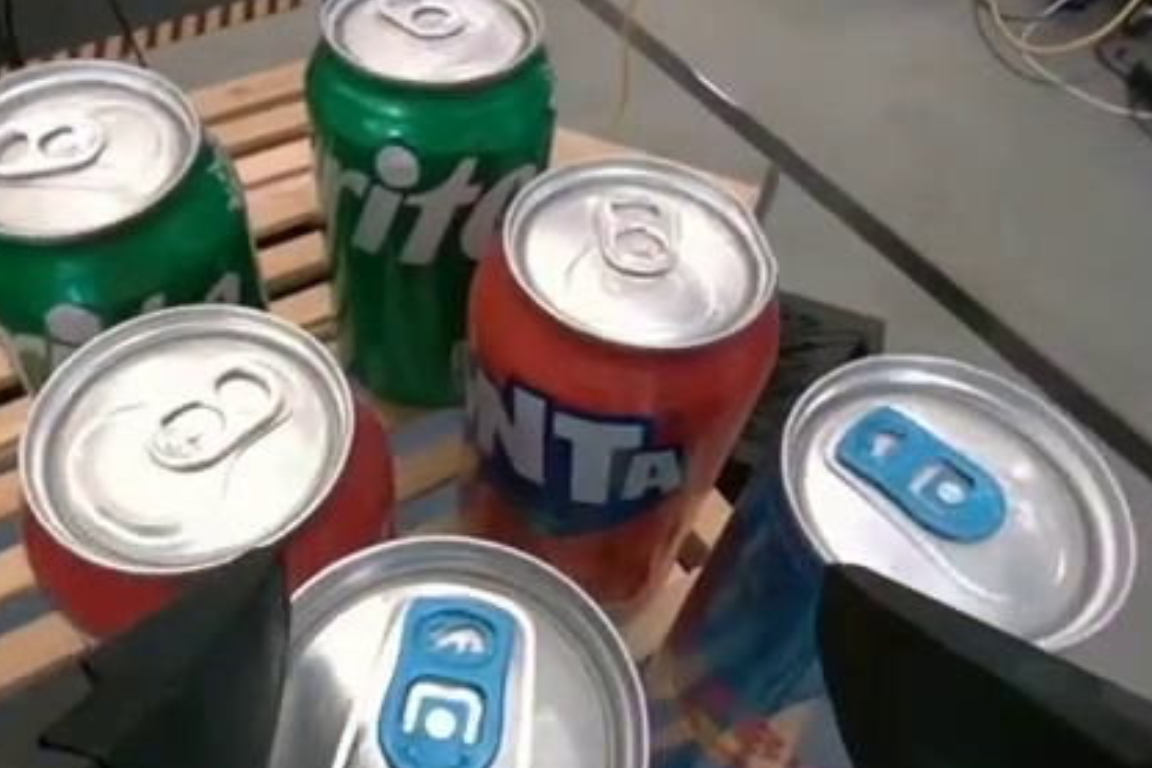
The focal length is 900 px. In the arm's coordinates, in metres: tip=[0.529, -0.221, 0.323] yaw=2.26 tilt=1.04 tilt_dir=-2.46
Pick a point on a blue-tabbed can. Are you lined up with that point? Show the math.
Blue-tabbed can: pixel (448, 722)
Spot straight below the gripper: (557, 639)
Gap right in the picture ≈ -0.015 m
Gap up in the picture ≈ -0.011 m
Picture right, in the arm's axes = (cos(yaw), sin(yaw)) = (cos(2.26), sin(2.26)) = (-0.636, 0.772)
Picture up, in the arm's axes = (-sin(yaw), cos(yaw)) = (-0.772, -0.636)
Move = gap right × picture right + gap up × picture up = -0.015 × (-0.636, 0.772) + (-0.011) × (-0.772, -0.636) = (0.018, -0.005) m
New position = tip + move = (0.529, -0.221) + (0.018, -0.005) = (0.547, -0.226) m
Distance to move = √(0.018² + (-0.005)²) = 0.019 m
Lined up (within 0.02 m)? 0.019 < 0.02, so yes
